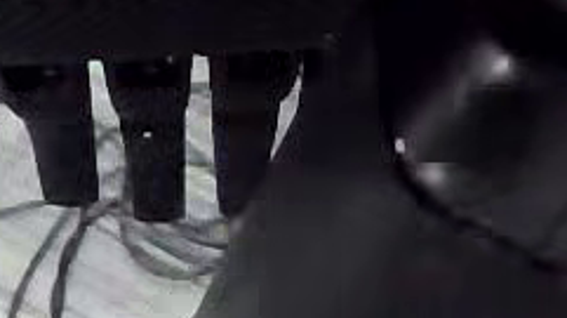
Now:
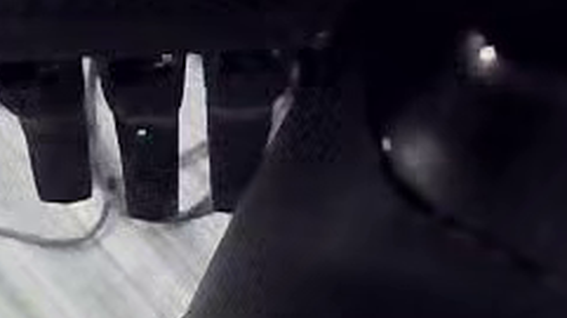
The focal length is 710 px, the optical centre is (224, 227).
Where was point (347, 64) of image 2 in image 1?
on the gripper
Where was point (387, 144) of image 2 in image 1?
on the gripper
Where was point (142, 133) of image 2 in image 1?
on the gripper
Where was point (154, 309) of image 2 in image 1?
out of view
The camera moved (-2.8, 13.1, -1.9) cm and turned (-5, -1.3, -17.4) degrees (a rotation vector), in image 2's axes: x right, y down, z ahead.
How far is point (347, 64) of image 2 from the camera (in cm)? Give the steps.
Same point in image 1: it moves with the camera, so can't triangulate
Depth by eye ≈ 6.4 cm
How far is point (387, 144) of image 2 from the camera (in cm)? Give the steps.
Same point in image 1: it moves with the camera, so can't triangulate
Depth by eye ≈ 6.0 cm
